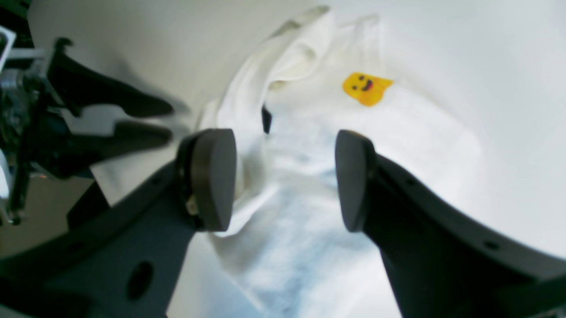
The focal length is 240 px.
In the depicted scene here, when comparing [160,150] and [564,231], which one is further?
[160,150]

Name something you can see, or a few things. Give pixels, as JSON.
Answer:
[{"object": "smiley", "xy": [365, 87]}, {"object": "T-shirt", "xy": [304, 185]}]

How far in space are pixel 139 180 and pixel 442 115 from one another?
33.2 centimetres

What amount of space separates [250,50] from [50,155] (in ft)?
0.700

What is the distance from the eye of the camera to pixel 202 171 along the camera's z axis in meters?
0.081

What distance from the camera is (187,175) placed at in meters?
0.081

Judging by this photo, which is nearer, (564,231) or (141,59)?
(564,231)

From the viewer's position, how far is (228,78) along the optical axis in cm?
27.9

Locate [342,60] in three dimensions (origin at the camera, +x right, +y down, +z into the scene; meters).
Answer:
(0.057, -0.097, 0.238)

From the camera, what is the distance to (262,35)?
0.273 metres

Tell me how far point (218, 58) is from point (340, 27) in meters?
0.143

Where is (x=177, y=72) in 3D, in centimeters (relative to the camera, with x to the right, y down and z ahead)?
(-13.4, -11.0, 30.6)

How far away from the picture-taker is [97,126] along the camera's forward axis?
34.4 centimetres

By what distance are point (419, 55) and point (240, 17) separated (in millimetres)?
201

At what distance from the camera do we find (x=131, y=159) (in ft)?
1.023

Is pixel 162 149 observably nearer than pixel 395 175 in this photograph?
No

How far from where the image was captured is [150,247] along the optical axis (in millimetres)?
66

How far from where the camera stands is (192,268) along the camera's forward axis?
27.0 centimetres
